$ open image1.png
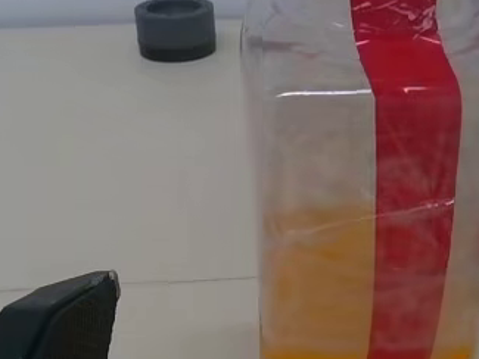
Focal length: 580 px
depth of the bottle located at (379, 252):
0.100 m
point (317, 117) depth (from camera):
0.102 m
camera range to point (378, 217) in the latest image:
0.103 m
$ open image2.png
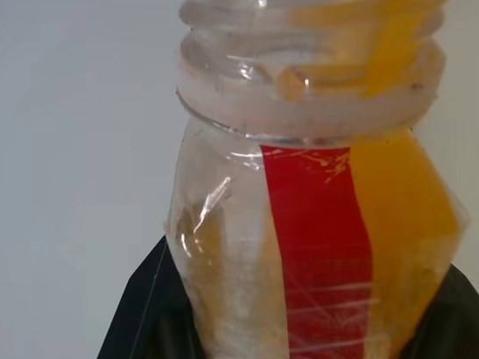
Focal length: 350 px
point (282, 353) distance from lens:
0.065 m
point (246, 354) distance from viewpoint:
0.066 m
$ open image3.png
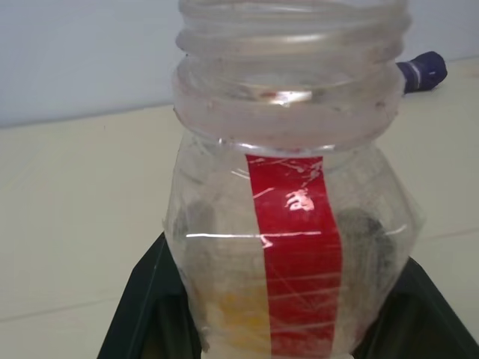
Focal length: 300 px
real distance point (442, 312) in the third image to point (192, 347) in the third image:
0.055 m
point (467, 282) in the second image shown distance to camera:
0.072 m
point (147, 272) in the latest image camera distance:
0.067 m
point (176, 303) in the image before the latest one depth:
0.065 m
